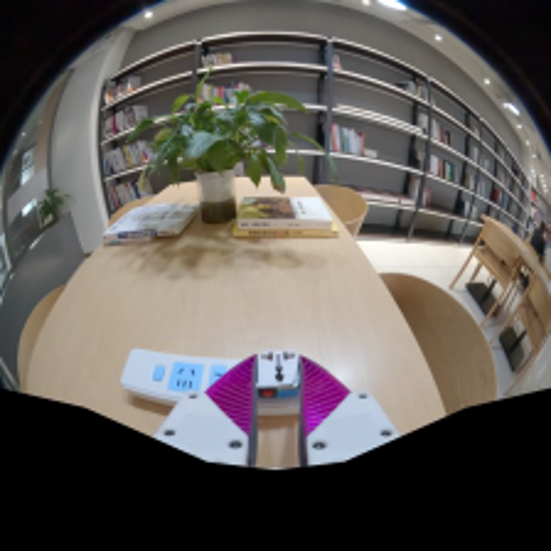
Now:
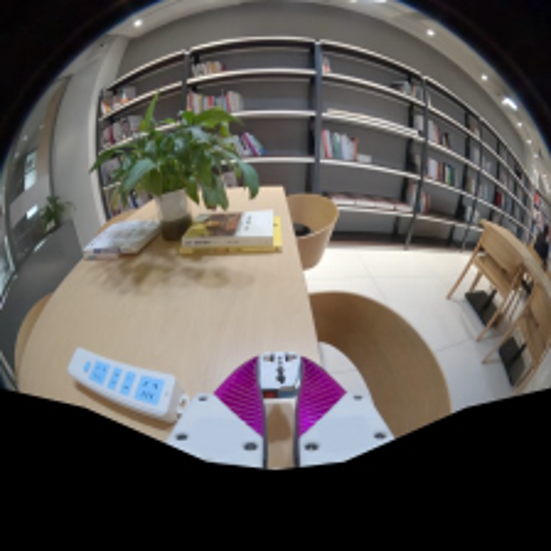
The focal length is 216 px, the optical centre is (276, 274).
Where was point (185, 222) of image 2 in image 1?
[230, 205]
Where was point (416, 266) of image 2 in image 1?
[419, 258]
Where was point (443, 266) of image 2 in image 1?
[444, 258]
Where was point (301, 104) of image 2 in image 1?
[310, 98]
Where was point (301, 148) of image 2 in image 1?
[310, 141]
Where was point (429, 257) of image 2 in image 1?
[430, 249]
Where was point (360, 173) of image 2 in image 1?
[366, 167]
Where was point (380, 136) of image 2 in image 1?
[385, 132]
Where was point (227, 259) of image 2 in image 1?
[289, 242]
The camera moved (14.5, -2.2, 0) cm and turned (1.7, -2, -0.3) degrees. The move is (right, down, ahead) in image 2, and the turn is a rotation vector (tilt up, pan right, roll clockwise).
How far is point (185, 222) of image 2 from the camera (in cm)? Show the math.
In image 1: (230, 205)
Lens distortion: too large to triangulate
Estimated depth ≈ 52.5 cm
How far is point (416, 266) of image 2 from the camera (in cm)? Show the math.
In image 1: (419, 258)
Lens distortion: too large to triangulate
Estimated depth ≈ 175.8 cm
